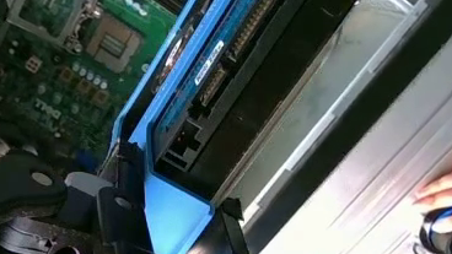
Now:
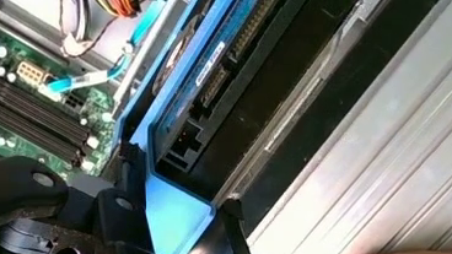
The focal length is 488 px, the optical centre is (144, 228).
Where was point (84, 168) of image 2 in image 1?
hidden
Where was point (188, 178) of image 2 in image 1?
moved
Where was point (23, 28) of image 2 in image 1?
out of view
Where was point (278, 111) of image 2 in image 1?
moved
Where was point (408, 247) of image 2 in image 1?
out of view
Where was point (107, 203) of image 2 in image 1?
on the gripper
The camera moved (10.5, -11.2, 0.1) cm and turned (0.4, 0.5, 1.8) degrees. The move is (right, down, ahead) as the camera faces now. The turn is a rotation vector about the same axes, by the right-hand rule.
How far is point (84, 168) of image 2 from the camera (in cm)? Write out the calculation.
Same point in image 1: hidden, so can't triangulate
Depth by eye ≈ 41.9 cm
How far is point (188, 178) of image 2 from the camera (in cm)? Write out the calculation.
Same point in image 1: it moved, so can't triangulate
Depth by eye ≈ 15.5 cm
